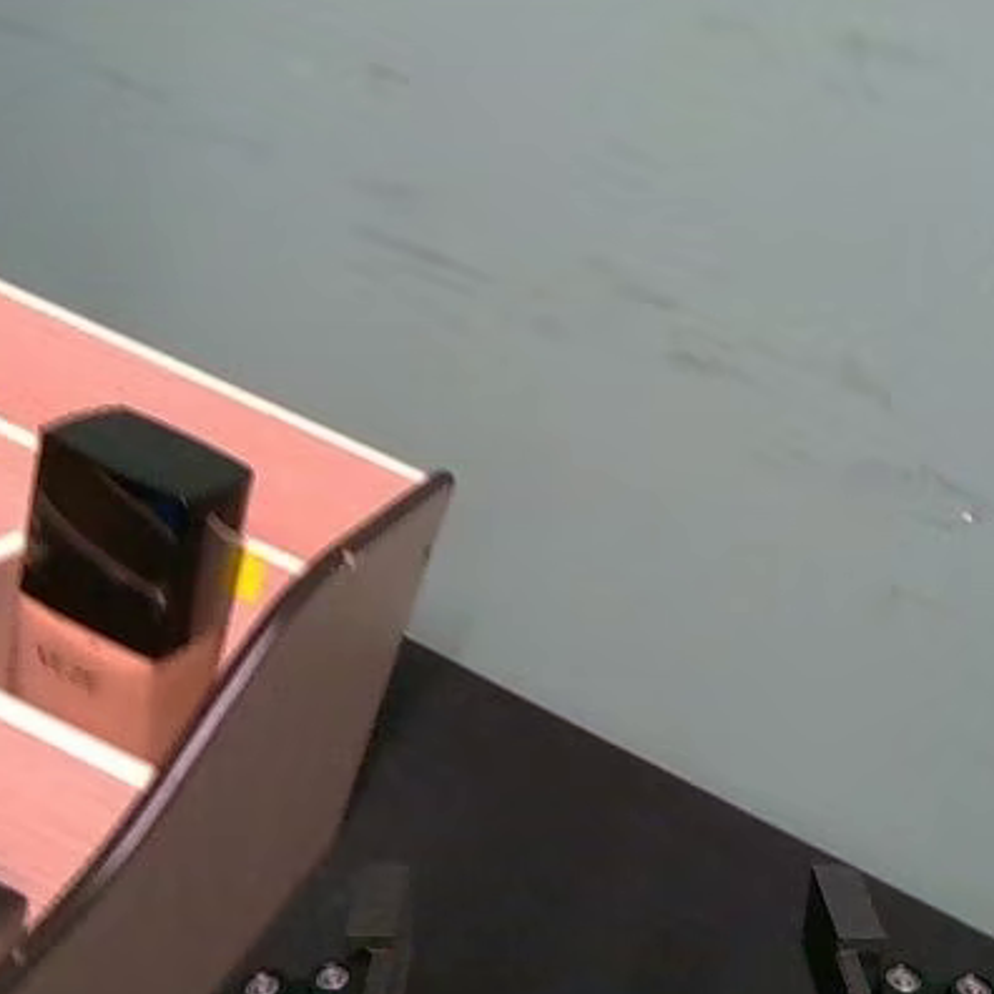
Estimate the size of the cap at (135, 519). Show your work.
Physical span: about 4.8 cm
Edges: (115, 642), (152, 419)
Span in pixels = sqrt((152 - 115)^2 + (642 - 419)^2) = 226 px
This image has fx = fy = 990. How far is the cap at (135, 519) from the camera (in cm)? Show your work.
Depth = focal length * physical span / span in pixels = 990 * 4.8 / 226 = 21.0 cm
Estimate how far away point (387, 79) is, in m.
0.389
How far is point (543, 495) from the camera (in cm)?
43.0
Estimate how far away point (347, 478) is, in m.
0.274
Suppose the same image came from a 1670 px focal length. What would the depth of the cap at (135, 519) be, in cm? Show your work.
Depth = focal length * physical span / span in pixels = 1670 * 4.8 / 226 = 35.5 cm
